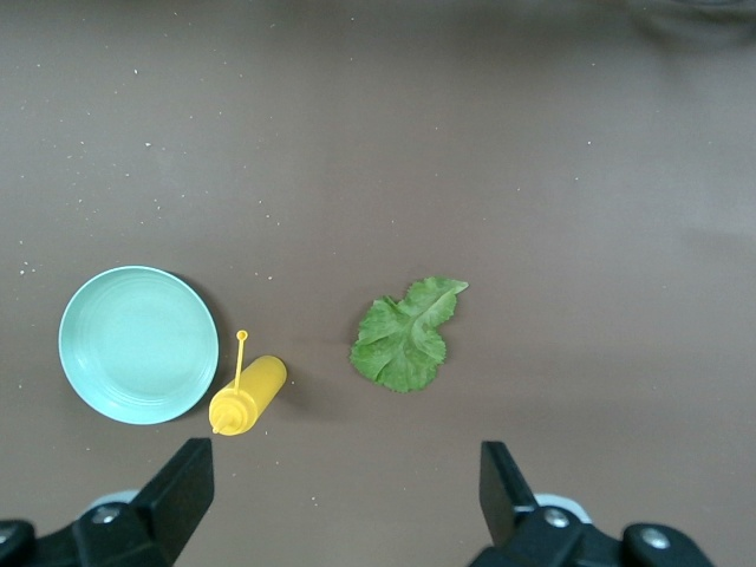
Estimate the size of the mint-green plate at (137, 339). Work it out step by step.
Physical span ≈ 19.6 cm
Opposite edges: (59, 344), (217, 344)
Span in the image = 217 - 59 = 158 px
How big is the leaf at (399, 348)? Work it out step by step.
Physical span ≈ 14.2 cm
Opposite edges: (388, 387), (421, 280)
Span in the image = sqrt((421 - 388)^2 + (387 - 280)^2) = 112 px
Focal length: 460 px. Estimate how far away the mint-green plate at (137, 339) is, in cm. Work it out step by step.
Distance from the camera = focal length * physical span / span in the image = 460 * 19.6 / 158 = 57.1 cm
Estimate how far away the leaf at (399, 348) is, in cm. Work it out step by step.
Distance from the camera = focal length * physical span / span in the image = 460 * 14.2 / 112 = 58.3 cm
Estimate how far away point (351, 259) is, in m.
0.573
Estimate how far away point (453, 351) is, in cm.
58.2
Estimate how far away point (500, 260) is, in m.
0.572
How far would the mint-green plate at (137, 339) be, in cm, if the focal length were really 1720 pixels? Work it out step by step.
Distance from the camera = focal length * physical span / span in the image = 1720 * 19.6 / 158 = 213.4 cm
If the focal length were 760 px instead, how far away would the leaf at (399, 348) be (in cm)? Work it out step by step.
Distance from the camera = focal length * physical span / span in the image = 760 * 14.2 / 112 = 96.4 cm
